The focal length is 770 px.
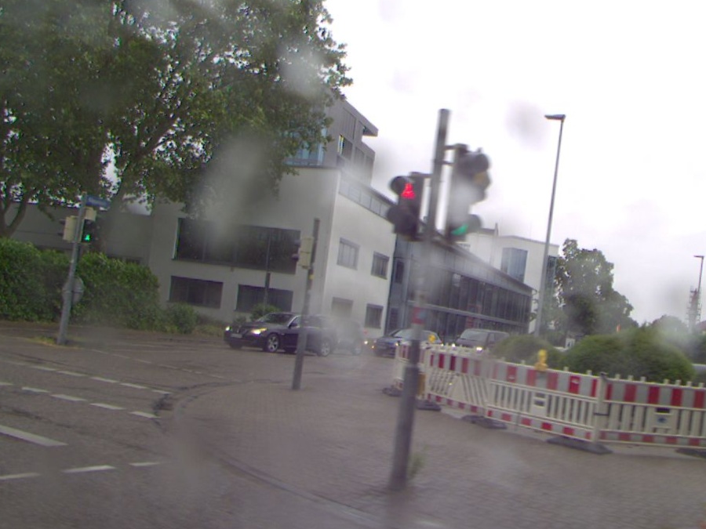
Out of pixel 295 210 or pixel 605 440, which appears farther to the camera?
pixel 295 210

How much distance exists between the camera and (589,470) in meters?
9.08

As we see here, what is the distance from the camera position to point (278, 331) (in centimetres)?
2658

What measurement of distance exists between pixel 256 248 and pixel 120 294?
33.5 m

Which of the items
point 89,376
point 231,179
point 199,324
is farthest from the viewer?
point 199,324

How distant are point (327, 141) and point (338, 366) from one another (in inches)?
649

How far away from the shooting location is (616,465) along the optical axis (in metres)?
10.1

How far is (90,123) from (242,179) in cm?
587

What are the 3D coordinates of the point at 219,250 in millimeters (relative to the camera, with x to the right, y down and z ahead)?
(-9301, -865, 56306)

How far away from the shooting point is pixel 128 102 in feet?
122

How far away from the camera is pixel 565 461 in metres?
9.54

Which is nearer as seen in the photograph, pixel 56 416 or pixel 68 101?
pixel 56 416

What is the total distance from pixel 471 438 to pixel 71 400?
5.43 m

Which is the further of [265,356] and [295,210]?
[295,210]

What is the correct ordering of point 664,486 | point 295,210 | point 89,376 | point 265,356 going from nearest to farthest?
1. point 664,486
2. point 89,376
3. point 265,356
4. point 295,210

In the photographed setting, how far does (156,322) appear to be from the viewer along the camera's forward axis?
31.5m

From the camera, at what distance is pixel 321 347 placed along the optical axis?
28.6 meters

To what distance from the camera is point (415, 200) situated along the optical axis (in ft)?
23.6

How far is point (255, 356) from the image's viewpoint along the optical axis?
24418mm

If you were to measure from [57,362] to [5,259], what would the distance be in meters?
12.4

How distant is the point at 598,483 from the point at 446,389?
17.6 feet

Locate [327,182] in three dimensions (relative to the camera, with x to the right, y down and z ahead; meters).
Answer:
(-1.33, -4.42, 44.59)

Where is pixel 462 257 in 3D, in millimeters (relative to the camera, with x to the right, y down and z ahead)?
(1120, -71, 7783)
